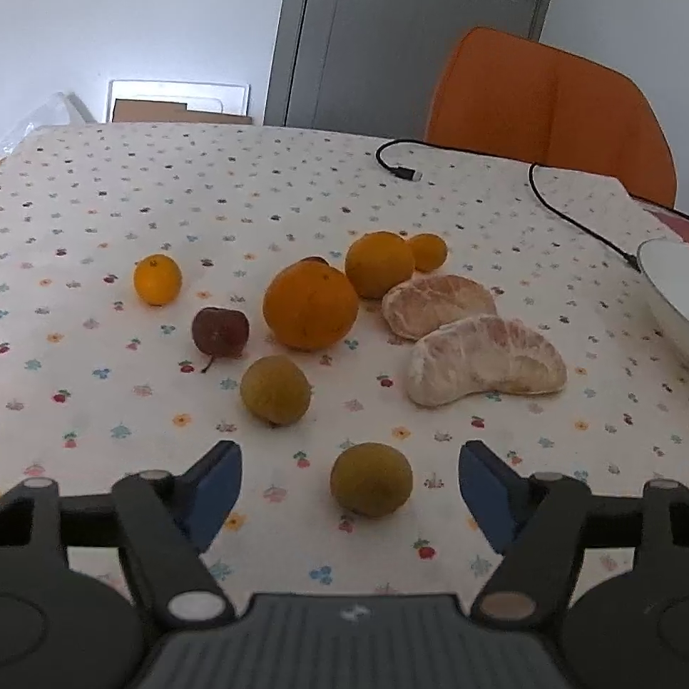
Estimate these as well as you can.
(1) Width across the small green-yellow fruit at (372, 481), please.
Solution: 0.028 metres
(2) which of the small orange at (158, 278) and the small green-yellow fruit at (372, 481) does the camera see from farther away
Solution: The small orange
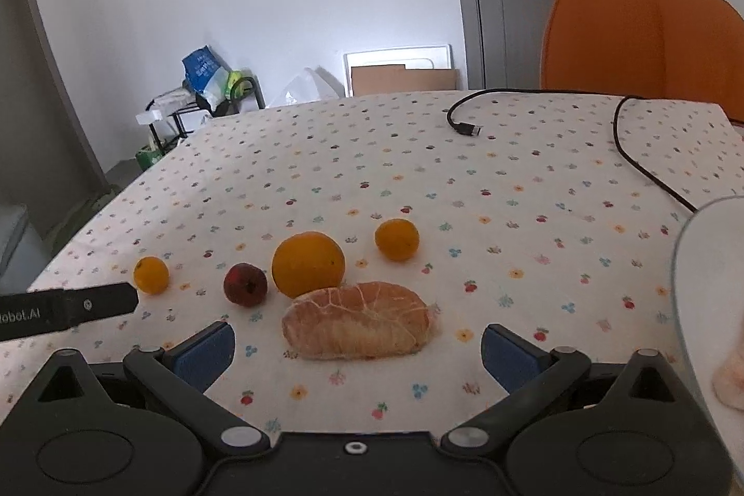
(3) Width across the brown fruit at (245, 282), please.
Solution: 0.025 metres
